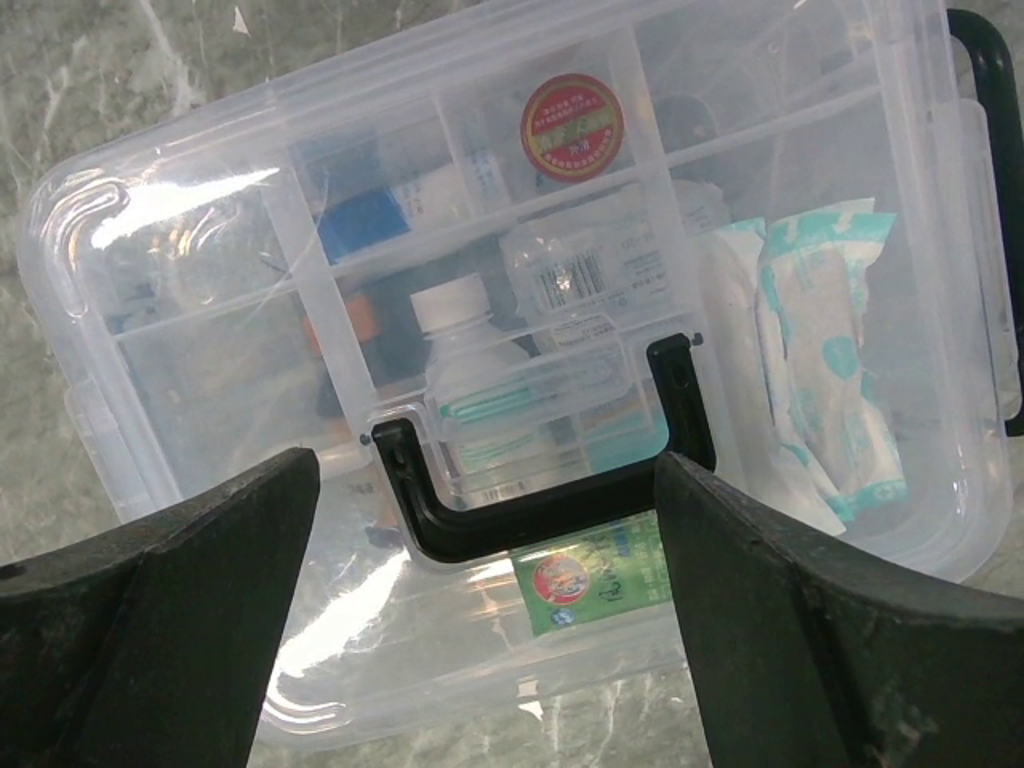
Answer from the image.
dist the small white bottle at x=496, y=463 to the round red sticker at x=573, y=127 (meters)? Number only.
0.081
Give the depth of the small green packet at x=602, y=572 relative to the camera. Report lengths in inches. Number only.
6.5
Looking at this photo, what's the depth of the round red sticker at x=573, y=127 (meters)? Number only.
0.142
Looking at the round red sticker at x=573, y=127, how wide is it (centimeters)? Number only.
2.3
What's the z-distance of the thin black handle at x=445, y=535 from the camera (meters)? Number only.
0.157
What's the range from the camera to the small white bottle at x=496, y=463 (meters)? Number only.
0.155
